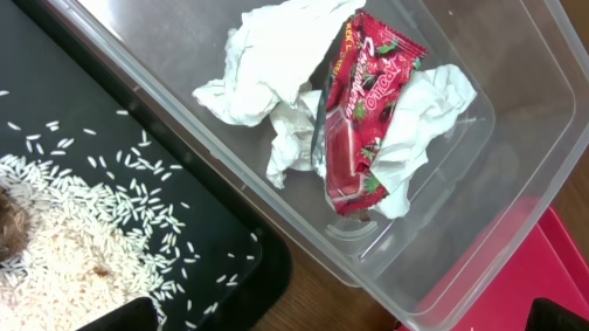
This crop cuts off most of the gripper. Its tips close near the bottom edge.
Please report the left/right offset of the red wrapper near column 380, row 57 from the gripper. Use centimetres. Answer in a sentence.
To be in line with the red wrapper near column 380, row 57, the fingertips should slide 2.3cm right.
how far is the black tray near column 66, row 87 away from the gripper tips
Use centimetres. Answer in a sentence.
The black tray near column 66, row 87 lies roughly 20.9cm from the fingertips.
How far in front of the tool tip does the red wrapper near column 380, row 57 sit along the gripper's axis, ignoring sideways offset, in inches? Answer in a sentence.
Along where the gripper points, the separation between its tips and the red wrapper near column 380, row 57 is 7.1in.
